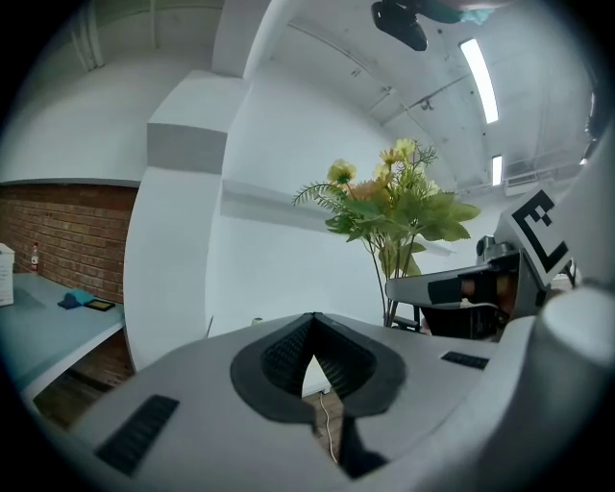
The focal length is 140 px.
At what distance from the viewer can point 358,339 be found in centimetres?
6.4

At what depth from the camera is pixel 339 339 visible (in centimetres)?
7.1

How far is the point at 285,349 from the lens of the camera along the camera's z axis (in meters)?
0.07

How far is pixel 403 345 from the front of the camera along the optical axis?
5.5 cm

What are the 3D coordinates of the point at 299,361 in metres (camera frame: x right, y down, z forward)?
(-0.006, 0.075, 0.079)

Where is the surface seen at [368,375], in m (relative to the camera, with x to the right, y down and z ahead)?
(0.026, 0.056, 0.047)

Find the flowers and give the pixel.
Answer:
(394, 207)

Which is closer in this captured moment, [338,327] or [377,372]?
[377,372]

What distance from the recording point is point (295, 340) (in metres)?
0.08

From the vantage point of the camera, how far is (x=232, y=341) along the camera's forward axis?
0.201 ft

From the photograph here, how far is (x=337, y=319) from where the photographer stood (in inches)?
3.58

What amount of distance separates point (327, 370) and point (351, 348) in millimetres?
38

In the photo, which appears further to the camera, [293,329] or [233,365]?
[293,329]

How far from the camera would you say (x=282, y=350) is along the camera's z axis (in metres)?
0.07

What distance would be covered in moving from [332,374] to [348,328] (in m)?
0.04
